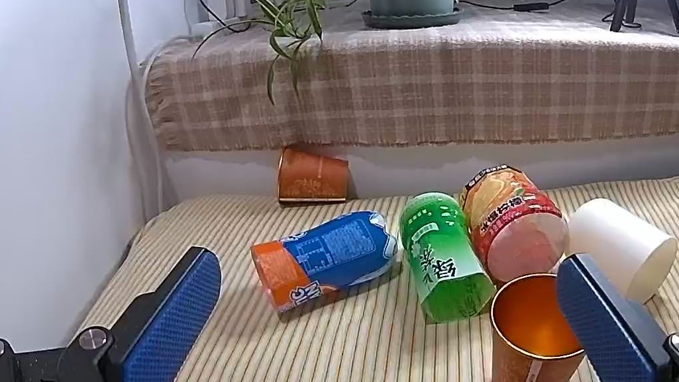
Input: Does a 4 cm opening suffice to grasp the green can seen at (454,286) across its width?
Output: no
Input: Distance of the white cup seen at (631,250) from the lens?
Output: approx. 27.7 cm
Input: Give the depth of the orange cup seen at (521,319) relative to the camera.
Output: approx. 24.5 cm
